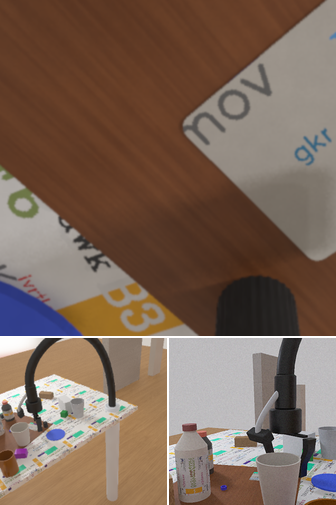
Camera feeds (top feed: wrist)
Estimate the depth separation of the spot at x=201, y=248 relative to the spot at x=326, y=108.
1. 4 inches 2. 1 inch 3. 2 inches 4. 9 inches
2
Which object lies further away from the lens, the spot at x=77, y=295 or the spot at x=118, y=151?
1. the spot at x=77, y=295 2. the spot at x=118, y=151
1
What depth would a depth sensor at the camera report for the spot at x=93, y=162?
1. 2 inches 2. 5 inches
2
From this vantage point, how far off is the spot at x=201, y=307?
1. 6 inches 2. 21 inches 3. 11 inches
1
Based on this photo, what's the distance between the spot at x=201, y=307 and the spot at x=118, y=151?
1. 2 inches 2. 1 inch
1
